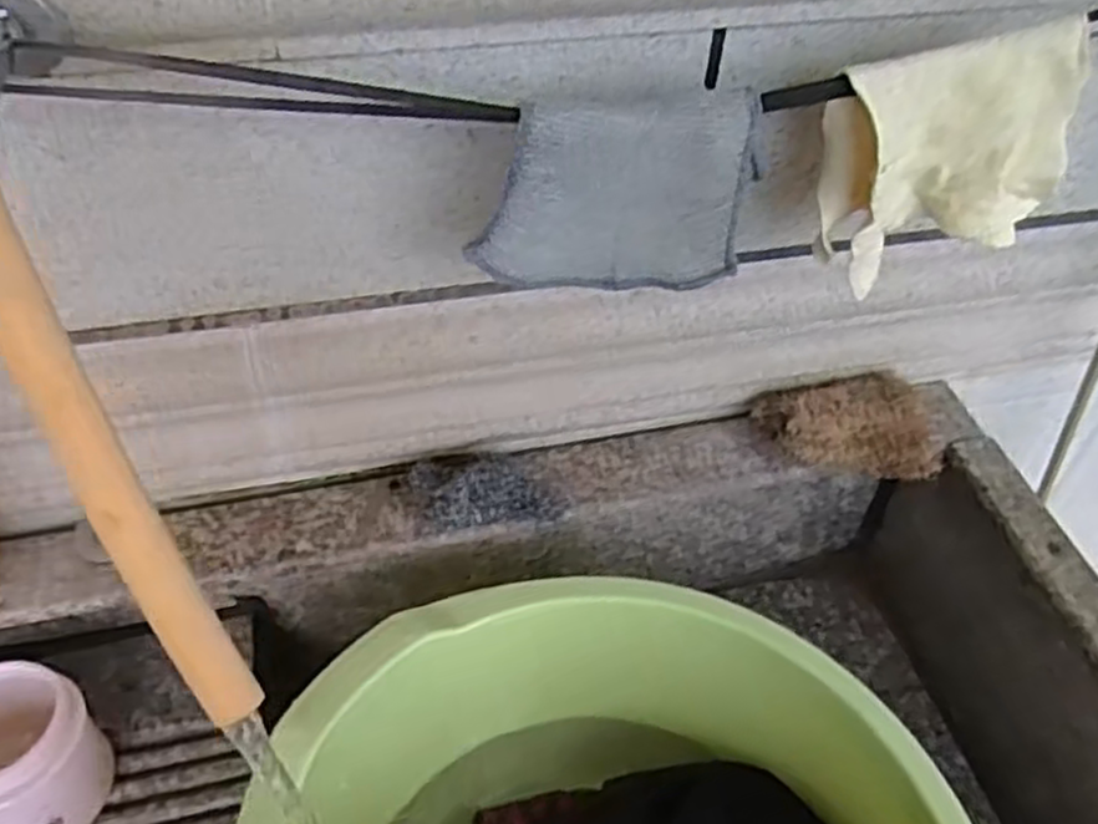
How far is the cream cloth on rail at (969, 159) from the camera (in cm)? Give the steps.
Opposite edges: (1086, 20), (855, 298)
True span: about 18.6 cm
Span in pixels = sqrt((1086 - 855)^2 + (298 - 20)^2) = 361 px
Focal length: about 950 px
Depth = focal length * true span / span in pixels = 950 * 18.6 / 361 = 48.9 cm
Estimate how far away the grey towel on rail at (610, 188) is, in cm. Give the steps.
Opposite edges: (465, 251), (735, 253)
True span: about 13.2 cm
Span in pixels = sqrt((735 - 465)^2 + (253 - 251)^2) = 270 px
Depth = focal length * true span / span in pixels = 950 * 13.2 / 270 = 46.4 cm
